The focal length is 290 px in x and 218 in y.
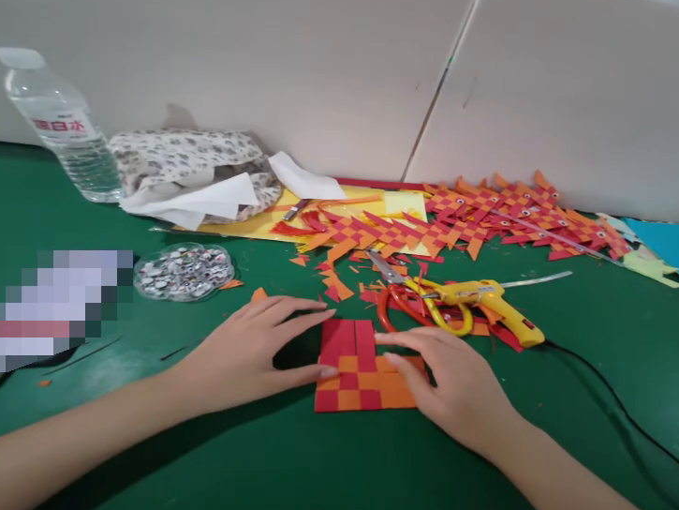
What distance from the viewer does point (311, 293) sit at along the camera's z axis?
0.36 meters

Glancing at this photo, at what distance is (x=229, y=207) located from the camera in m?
0.41

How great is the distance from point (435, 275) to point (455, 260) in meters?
0.06

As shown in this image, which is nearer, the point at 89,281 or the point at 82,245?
the point at 89,281

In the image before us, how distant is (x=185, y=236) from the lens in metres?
0.42

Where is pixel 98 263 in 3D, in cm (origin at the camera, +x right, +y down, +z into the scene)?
(-26.9, 1.1, 36.0)

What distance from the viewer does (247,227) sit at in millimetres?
445

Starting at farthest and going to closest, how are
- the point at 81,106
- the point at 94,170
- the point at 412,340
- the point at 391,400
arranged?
the point at 94,170 → the point at 81,106 → the point at 391,400 → the point at 412,340

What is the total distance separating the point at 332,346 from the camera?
1.014 ft

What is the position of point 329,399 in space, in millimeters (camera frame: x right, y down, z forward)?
(-7, 166, 272)

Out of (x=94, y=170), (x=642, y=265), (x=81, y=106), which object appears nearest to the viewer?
(x=81, y=106)

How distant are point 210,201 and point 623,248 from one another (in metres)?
0.72

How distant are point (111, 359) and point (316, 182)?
414mm

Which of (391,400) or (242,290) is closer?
(391,400)

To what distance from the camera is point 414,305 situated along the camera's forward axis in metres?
0.35

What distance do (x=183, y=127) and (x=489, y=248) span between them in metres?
0.57

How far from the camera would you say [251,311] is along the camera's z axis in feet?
0.97

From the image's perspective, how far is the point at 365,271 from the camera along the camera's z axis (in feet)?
1.29

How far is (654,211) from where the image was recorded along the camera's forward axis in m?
0.60

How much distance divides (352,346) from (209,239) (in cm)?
26.7

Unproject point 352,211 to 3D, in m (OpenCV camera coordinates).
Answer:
(0.023, -0.097, 0.484)

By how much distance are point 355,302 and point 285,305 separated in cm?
9.0
